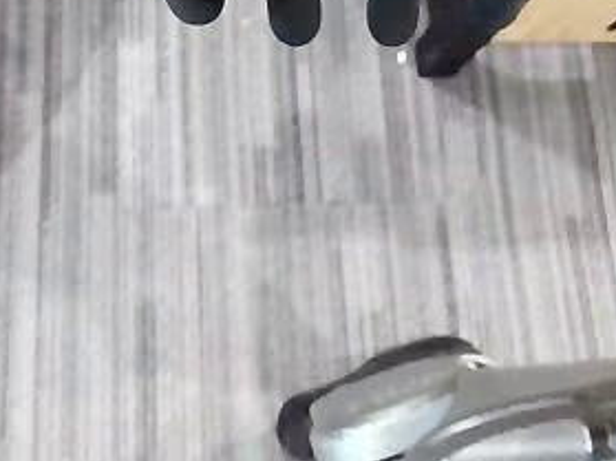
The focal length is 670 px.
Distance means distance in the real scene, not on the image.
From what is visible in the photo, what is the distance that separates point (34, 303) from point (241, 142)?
0.217 m

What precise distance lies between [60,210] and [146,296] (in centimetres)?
10.2

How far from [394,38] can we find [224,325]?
43.9 cm

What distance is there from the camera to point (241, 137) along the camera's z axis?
610 millimetres

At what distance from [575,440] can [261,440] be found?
0.449 m

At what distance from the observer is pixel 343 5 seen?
2.115ft

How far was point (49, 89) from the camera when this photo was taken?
59.4 cm

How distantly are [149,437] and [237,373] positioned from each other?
0.276 ft

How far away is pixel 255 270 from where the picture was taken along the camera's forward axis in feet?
1.948

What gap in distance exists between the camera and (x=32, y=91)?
592 millimetres

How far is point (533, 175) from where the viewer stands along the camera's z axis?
64.8cm

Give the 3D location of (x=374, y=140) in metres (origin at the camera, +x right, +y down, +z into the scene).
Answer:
(0.064, -0.087, 0.629)

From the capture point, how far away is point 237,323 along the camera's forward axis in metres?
0.585

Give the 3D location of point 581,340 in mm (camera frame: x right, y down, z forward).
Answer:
(264, 106, 627)

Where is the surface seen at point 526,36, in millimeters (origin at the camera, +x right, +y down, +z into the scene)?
(216, -192, 636)

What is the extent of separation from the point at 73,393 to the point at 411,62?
0.423 m

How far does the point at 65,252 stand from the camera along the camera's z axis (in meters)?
0.575

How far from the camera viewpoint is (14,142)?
1.912ft
